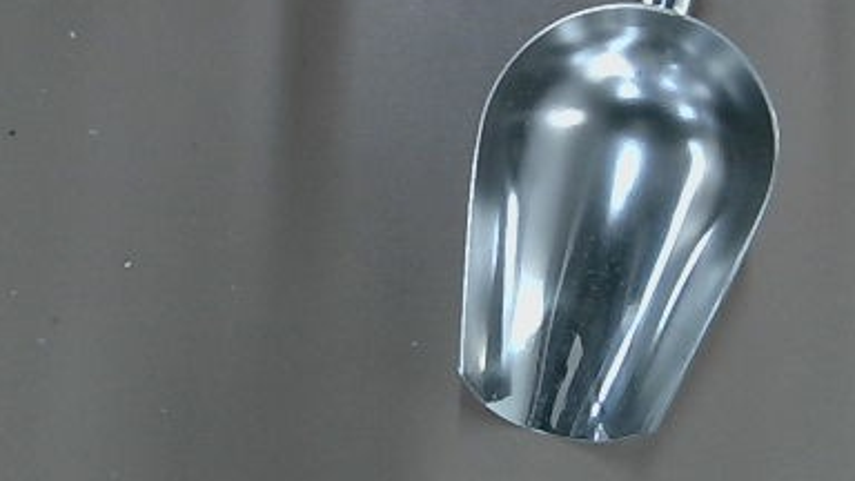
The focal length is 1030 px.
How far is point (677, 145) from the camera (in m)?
0.350
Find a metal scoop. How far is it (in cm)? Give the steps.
Pixel: (620, 243)
Endpoints: (512, 59), (774, 111)
Span in the image = √((774 - 512)² + (111 - 59)²) = 267 px
Physical span ≈ 8.7 cm
Depth = focal length · physical span / span in the image = 1030 · 8.7 / 267 = 33.6 cm
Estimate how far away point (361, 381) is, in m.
0.372
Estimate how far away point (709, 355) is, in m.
0.369
